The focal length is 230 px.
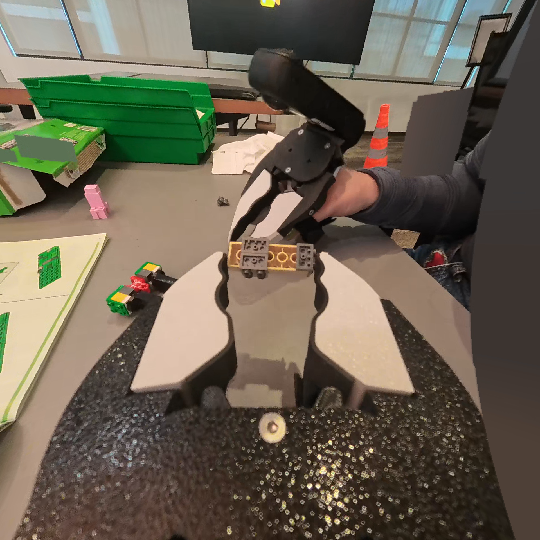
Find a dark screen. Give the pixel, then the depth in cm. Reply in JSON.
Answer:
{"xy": [277, 26], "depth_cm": 200.8}

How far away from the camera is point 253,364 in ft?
0.562

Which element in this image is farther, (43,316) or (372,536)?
(43,316)

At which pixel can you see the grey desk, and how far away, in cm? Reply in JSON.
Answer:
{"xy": [175, 204], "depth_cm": 35.2}

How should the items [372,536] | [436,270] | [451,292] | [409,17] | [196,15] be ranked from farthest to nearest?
[409,17]
[196,15]
[436,270]
[451,292]
[372,536]

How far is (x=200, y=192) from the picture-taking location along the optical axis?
15.39 inches

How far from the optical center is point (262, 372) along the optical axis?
0.549 feet

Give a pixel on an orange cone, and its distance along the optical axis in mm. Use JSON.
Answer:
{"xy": [380, 137], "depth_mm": 1427}

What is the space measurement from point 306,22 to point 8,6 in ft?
10.810

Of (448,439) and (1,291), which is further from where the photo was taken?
(1,291)

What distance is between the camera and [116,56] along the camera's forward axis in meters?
2.890

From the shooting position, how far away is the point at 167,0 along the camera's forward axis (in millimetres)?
2683

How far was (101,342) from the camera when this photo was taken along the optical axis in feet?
0.581

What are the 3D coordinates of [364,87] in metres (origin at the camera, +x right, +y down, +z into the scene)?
(1.410, -2.706, 3.366)

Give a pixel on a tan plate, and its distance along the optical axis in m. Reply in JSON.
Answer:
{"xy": [270, 257], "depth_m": 0.137}

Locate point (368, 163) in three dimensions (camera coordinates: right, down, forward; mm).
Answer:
(674, -726, 1545)

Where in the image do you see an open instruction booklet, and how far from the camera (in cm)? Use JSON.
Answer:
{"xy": [44, 292], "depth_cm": 20.7}

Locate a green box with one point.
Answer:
(49, 146)

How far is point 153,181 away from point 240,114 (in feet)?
1.420

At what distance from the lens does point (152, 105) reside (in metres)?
0.408

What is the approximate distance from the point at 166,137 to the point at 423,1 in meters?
4.716

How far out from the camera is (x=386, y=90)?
136.17 inches

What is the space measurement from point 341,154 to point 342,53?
291.0 cm
